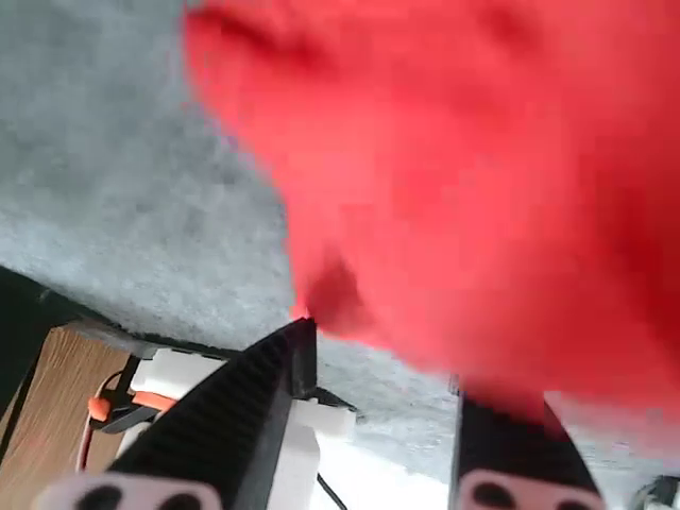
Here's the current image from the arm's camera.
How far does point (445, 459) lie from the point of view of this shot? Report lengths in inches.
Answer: Point (445, 459) sits about 12.3 inches away.
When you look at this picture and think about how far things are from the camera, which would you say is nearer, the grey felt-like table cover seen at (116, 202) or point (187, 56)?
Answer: Point (187, 56).
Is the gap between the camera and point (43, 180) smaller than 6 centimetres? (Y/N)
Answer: N.
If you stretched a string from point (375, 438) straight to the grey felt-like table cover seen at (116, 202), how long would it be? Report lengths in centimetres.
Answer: Straight line: 24.2 centimetres.
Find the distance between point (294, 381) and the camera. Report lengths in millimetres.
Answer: Depth: 116 millimetres.
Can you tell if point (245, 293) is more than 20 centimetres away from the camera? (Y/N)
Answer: N.
